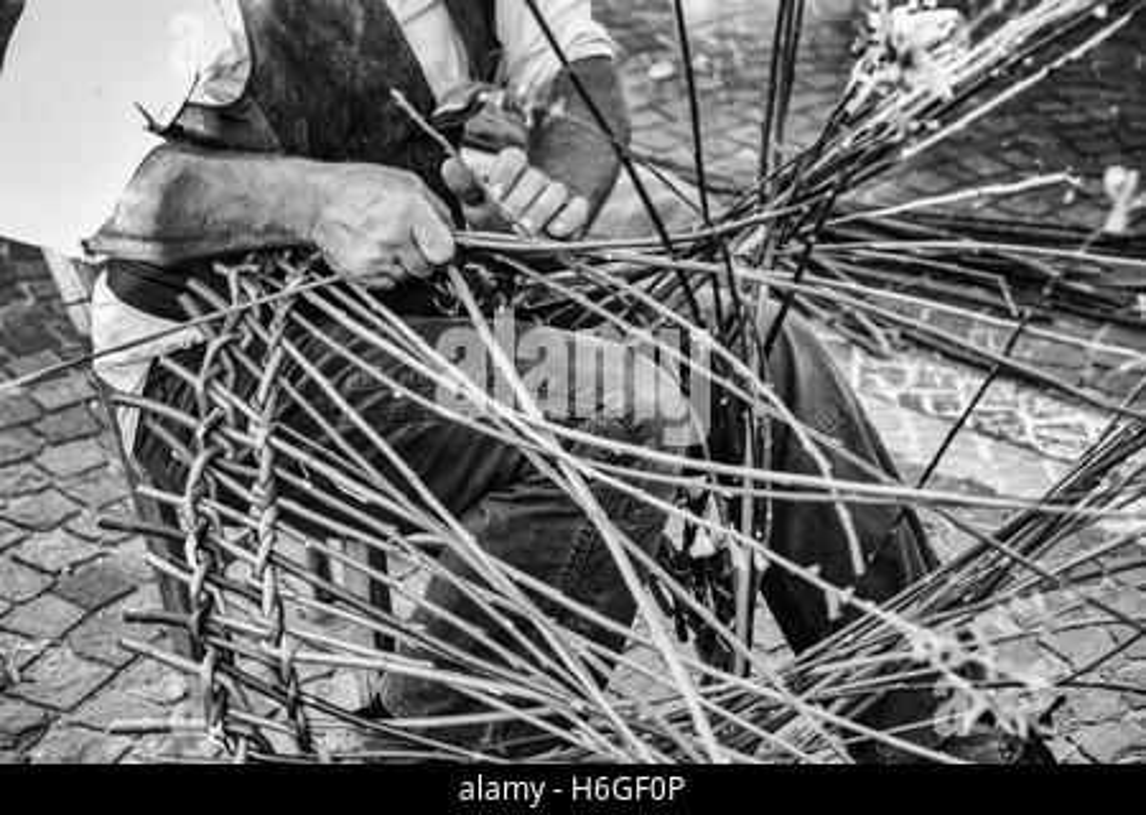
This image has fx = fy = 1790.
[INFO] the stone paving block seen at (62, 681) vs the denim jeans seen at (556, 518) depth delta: 0.51 meters
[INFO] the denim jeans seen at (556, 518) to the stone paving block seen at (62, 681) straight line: 0.81 meters
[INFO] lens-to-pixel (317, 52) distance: 1.74 meters
